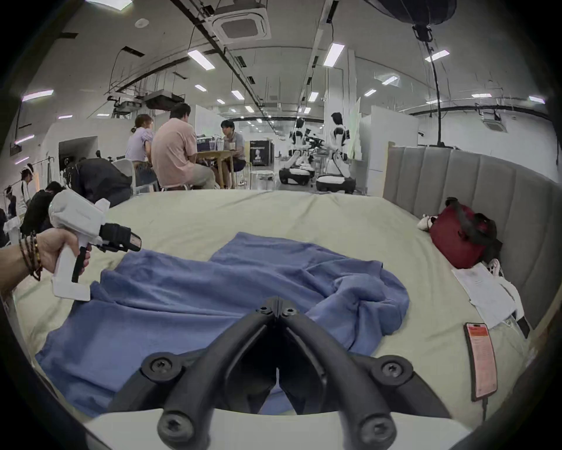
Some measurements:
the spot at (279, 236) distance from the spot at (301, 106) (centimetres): 794.5
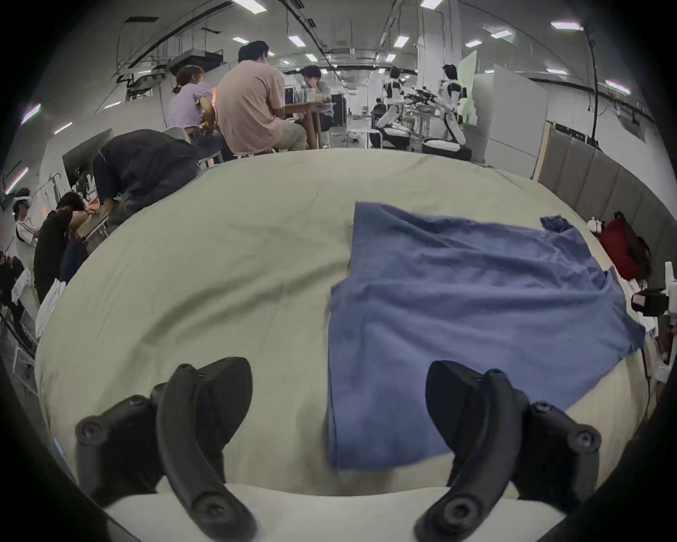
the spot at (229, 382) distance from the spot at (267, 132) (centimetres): 136.5
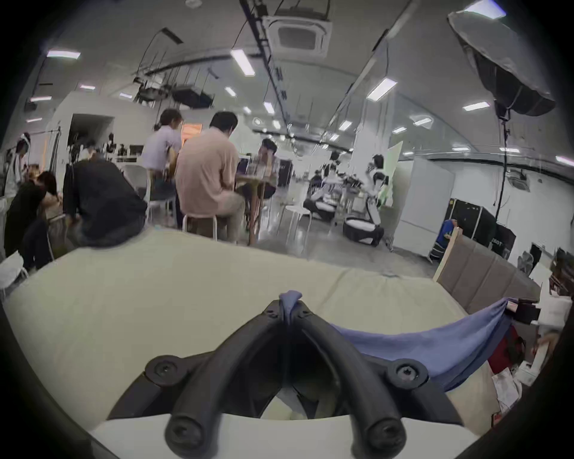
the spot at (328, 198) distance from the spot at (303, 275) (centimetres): 329.3
